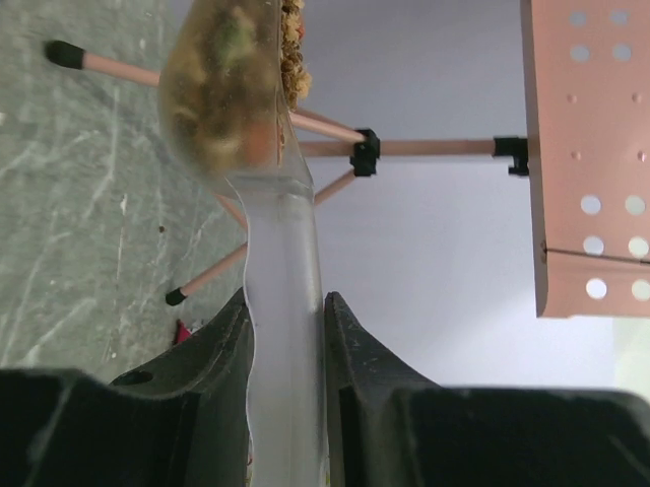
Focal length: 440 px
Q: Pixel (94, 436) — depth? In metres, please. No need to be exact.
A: 0.04 metres.
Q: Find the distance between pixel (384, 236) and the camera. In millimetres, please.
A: 1099 millimetres.
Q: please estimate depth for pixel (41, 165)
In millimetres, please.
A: 347 millimetres.
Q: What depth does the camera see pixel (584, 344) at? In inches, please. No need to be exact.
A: 41 inches.
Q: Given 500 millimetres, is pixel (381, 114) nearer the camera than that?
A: No.
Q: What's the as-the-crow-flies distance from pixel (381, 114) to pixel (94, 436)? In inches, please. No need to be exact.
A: 35 inches.
